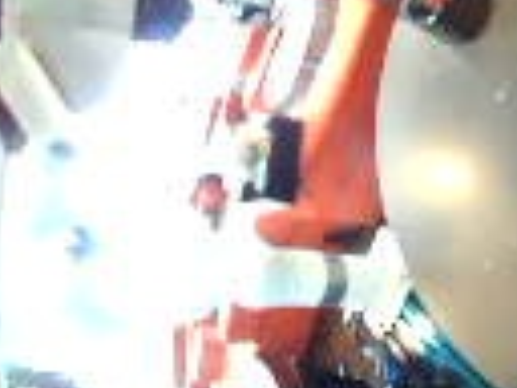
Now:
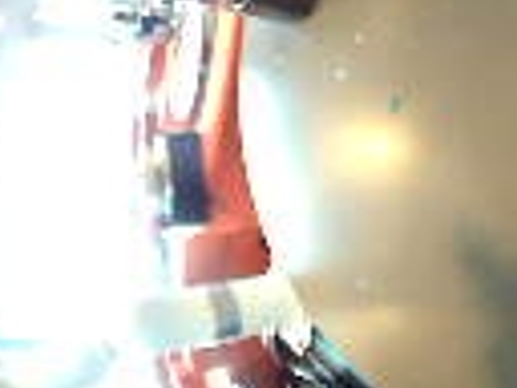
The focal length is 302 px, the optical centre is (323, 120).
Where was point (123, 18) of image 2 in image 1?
[223, 0]
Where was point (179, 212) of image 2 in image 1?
[274, 186]
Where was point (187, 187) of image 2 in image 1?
[283, 167]
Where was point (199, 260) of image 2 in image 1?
[267, 238]
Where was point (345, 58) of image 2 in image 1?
[506, 84]
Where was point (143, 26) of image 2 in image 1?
[243, 11]
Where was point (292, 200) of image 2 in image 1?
[428, 192]
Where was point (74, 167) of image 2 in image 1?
[154, 126]
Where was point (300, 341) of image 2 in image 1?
[383, 324]
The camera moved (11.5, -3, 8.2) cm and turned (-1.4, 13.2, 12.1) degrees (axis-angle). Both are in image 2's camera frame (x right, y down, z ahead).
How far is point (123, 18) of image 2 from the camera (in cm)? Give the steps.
Match in image 1: (223, 0)
Lens distortion: too large to triangulate
Estimated depth ≈ 423.3 cm
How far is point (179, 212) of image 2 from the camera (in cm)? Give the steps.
Match in image 1: (274, 186)
Lens distortion: too large to triangulate
Estimated depth ≈ 99.6 cm
